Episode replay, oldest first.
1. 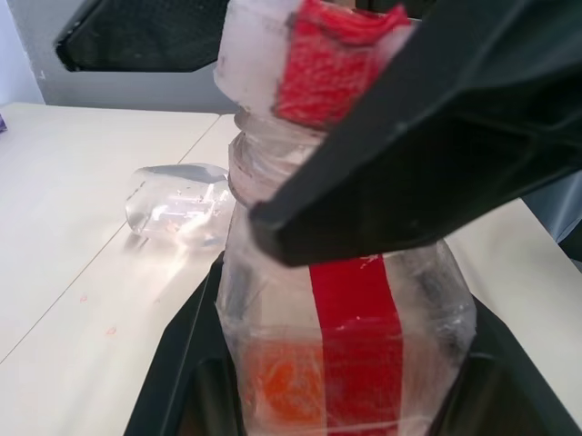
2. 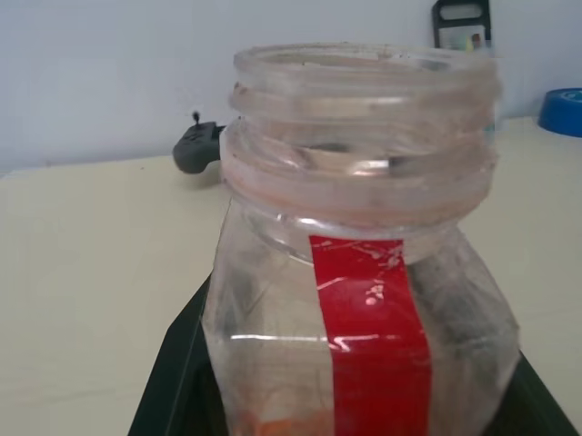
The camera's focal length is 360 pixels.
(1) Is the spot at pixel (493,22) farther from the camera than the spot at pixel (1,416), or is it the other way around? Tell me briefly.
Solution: That would be the spot at pixel (493,22).
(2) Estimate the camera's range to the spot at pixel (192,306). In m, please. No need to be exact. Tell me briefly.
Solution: It's about 0.08 m away.
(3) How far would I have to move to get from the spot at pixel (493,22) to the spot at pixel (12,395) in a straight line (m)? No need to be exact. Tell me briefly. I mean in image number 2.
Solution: Around 0.73 m, point to point.
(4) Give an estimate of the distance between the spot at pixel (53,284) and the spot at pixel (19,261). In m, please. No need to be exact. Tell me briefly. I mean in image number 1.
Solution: 0.05 m or so.
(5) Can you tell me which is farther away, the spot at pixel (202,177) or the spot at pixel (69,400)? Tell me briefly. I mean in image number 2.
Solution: The spot at pixel (202,177).
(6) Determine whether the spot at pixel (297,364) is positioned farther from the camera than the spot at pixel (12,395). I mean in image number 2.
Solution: no
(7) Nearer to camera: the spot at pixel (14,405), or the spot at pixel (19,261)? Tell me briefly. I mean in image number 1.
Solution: The spot at pixel (14,405) sits closer.
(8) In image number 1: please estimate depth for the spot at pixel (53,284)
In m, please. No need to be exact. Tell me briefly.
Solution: I'd say 0.28 m.
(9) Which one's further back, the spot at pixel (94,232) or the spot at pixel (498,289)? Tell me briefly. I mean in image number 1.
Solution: The spot at pixel (94,232) is the farther one.
